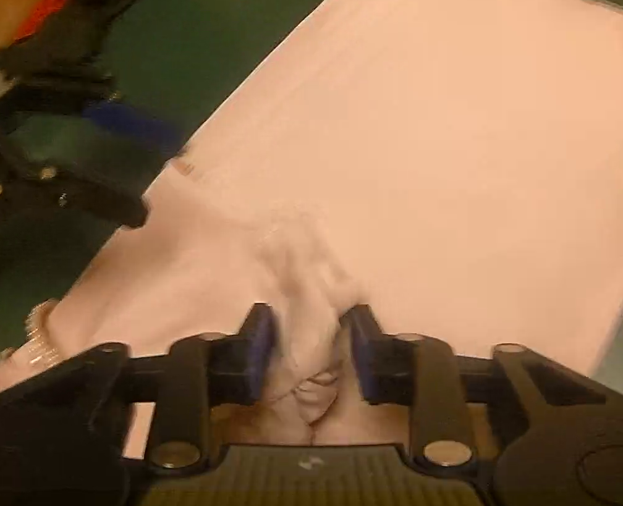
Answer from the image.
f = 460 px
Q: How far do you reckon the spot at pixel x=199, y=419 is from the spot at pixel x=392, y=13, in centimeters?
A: 24.2
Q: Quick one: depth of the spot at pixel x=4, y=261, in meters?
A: 0.297
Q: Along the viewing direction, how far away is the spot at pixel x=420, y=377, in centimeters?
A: 8.4
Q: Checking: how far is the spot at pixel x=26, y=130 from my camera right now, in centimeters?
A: 39.5
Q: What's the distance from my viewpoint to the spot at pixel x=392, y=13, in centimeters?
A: 23.5
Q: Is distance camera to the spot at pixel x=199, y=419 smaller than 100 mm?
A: Yes
